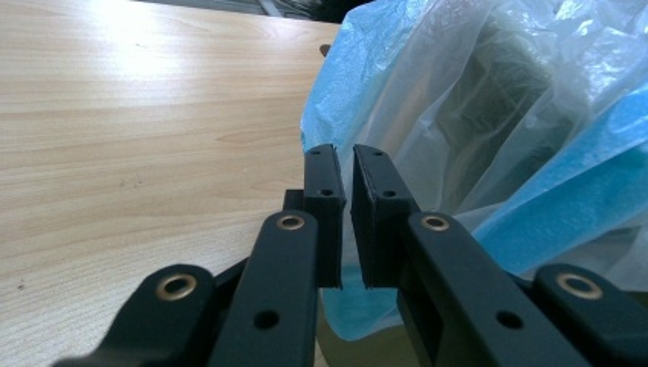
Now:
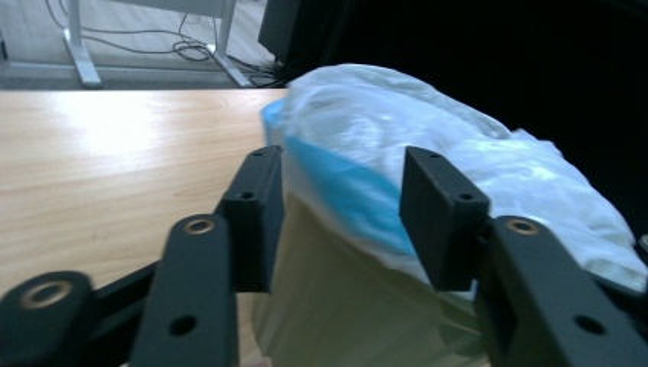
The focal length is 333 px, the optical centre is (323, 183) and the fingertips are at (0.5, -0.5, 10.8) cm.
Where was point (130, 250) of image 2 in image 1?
[165, 204]
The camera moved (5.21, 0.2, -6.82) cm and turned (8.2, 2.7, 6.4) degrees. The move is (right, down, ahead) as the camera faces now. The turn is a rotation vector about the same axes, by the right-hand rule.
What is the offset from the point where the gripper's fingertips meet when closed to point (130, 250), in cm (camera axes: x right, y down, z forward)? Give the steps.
Match in image 1: (165, 204)
Lens distortion: small
Corrected for the turn = (165, 204) rotated by (-8.2, -2.7, -6.4) degrees = (148, 273)
Disparity in y = 273 - 250 = 23 px
Pixels from centre = 273 - 183 = 90 px
Depth = (focal length * move down - pixels from centre * move ahead) / disparity = (333 * 0.2 - 90 * (-6.82)) / 23 = (66.6 - (-613.8)) / 23 = 680.4 / 23 = 29.6 cm
Right of the camera ≈ -17.3 cm
Down from the camera ≈ 6.0 cm
Offset = (right, down, depth) - fingertips = (-17.3, 6.0, 29.6) - (0.5, -0.5, 10.8) = (-17.8, 6.5, 18.8) cm
If I closed now, would that point be between the fingertips? no
